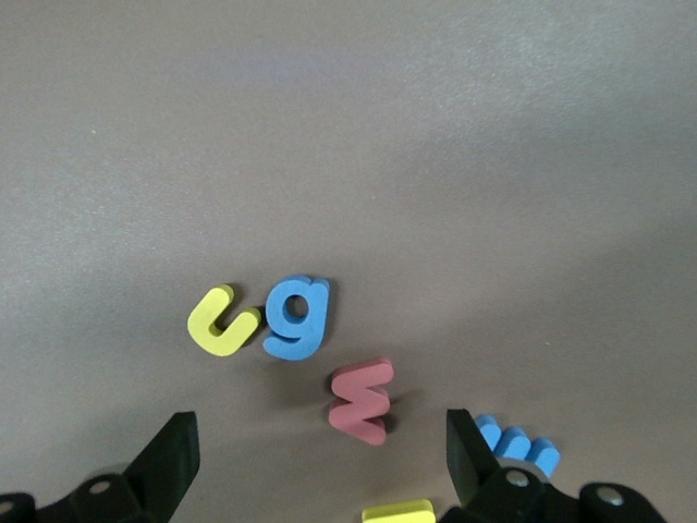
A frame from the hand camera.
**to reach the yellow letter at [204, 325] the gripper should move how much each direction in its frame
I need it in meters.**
left: 0.047 m, up: 0.035 m, forward: 0.006 m

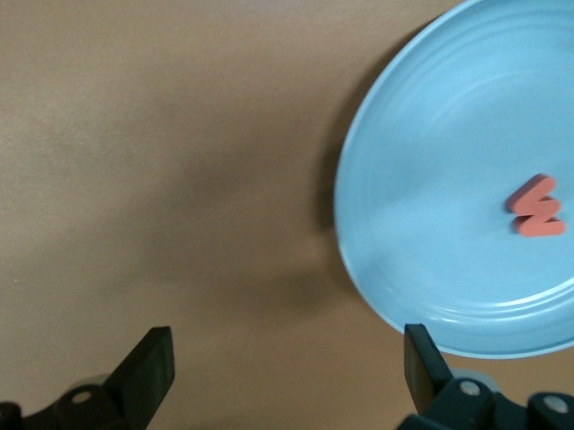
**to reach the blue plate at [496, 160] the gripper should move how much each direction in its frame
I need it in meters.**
right: 0.105 m, up: 0.069 m, forward: 0.047 m

